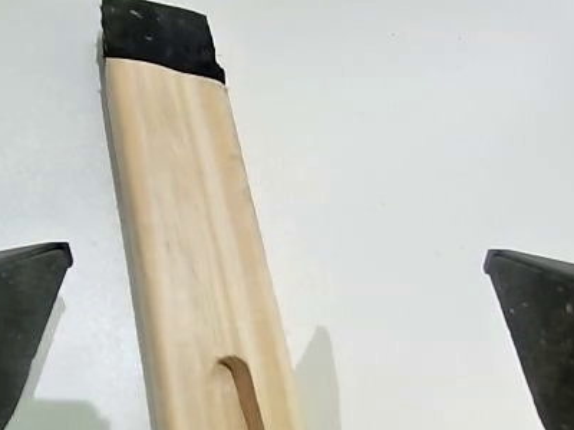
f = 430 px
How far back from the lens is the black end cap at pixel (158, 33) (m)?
0.147 metres
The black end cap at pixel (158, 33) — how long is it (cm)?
3.7 centimetres
